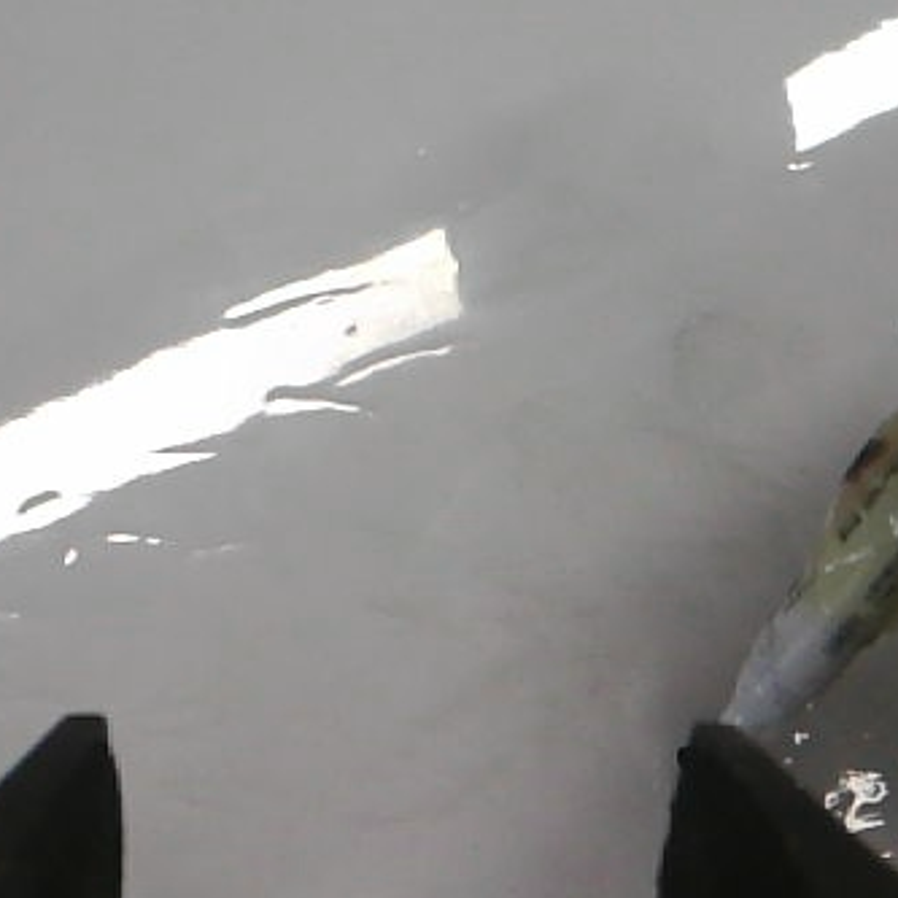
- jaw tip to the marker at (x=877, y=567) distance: 13 cm
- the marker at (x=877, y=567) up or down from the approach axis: down
